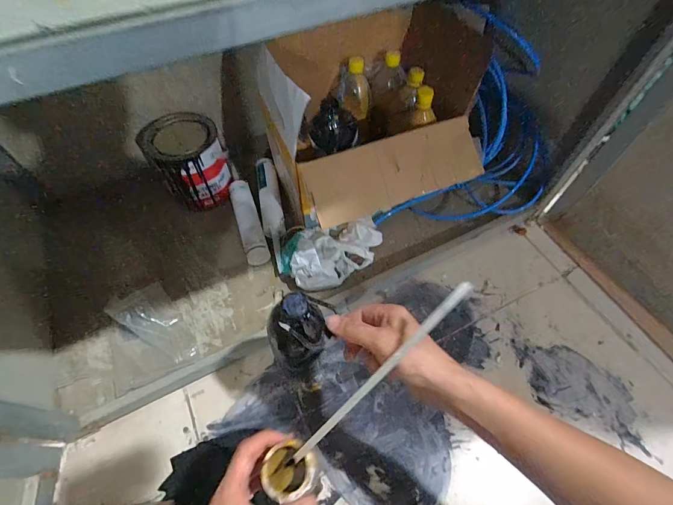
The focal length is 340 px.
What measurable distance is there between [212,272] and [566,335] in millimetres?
752

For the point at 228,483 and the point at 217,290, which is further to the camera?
the point at 217,290

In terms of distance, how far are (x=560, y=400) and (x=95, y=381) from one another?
2.767 feet

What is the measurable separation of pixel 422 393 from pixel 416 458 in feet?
1.092

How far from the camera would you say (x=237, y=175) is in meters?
0.850

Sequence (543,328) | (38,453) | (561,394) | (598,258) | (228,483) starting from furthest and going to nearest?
1. (598,258)
2. (543,328)
3. (561,394)
4. (38,453)
5. (228,483)

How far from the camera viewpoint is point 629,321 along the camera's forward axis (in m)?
0.712

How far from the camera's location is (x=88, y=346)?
0.632 m

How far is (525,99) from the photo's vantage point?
68.3cm

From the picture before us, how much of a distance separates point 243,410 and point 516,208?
73.9 centimetres

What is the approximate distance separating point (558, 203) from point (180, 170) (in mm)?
876

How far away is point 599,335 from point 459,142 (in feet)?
1.607

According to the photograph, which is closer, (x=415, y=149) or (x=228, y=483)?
(x=228, y=483)

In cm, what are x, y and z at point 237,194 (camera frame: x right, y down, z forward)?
(-22.7, -13.4, 77.7)

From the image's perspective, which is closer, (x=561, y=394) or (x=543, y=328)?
(x=561, y=394)

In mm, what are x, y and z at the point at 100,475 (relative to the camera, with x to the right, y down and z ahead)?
(-389, 367, 559)

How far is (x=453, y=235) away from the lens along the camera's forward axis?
0.777 m

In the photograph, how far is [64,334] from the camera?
24.69 inches

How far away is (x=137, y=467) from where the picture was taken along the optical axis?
0.565m

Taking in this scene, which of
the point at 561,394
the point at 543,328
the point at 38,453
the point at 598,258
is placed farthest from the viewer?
the point at 598,258

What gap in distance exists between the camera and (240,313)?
0.680 m

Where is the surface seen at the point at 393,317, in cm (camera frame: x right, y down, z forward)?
(6.2, 6.9, 36.5)

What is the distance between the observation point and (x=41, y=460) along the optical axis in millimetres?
518
